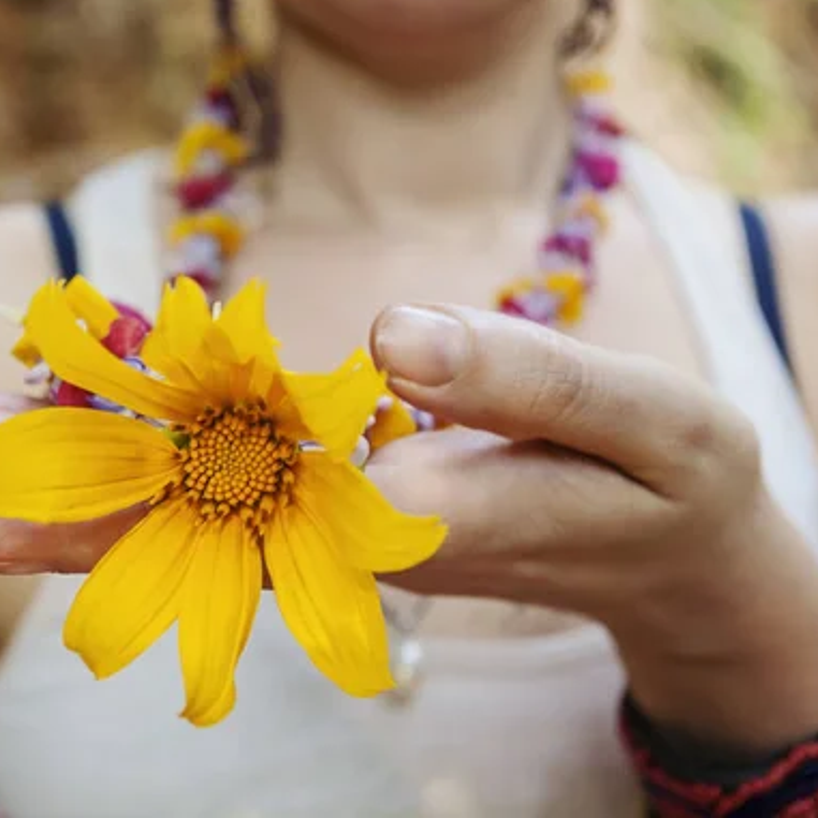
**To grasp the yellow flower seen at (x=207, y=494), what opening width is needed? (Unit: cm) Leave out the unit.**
8.8

